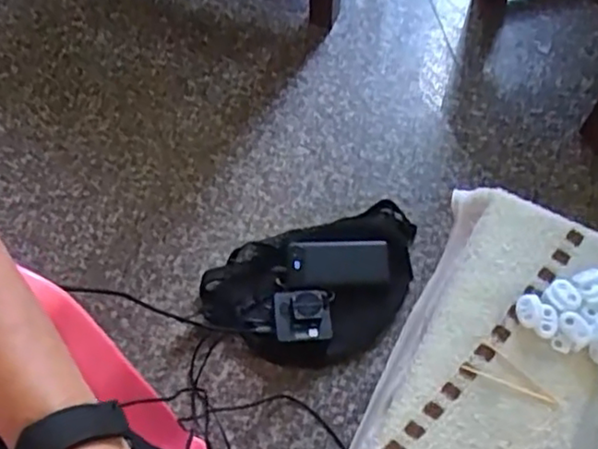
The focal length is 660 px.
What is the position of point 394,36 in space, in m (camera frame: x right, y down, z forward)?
(0.173, -0.340, 1.193)

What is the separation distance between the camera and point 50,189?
1.055 metres

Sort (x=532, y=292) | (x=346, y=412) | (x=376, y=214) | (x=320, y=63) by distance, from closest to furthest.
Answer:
(x=532, y=292)
(x=346, y=412)
(x=376, y=214)
(x=320, y=63)

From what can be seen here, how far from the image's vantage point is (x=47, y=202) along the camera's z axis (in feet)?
3.447

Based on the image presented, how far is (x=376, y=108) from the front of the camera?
3.658 ft

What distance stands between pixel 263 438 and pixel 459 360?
52.6cm

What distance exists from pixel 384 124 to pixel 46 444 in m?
0.859

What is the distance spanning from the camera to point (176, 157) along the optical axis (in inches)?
42.25

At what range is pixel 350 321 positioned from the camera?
93.4 cm

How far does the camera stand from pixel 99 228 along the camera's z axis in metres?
1.025

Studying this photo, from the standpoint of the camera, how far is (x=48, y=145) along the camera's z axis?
1.087 meters

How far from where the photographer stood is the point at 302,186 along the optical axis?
1055 millimetres

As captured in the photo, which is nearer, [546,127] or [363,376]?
[363,376]

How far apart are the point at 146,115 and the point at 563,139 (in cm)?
69.1

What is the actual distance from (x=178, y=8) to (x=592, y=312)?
989mm

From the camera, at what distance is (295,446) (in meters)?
0.875

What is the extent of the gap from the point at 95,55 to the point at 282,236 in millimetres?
498

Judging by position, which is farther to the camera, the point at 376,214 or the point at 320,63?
the point at 320,63

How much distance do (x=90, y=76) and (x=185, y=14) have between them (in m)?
0.205

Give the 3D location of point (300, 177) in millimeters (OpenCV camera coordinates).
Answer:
(2, -75, 1062)

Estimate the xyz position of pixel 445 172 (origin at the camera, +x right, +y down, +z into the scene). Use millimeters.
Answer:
(232, -83, 1044)

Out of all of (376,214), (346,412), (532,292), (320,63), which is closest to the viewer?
(532,292)

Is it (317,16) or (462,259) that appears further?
(317,16)
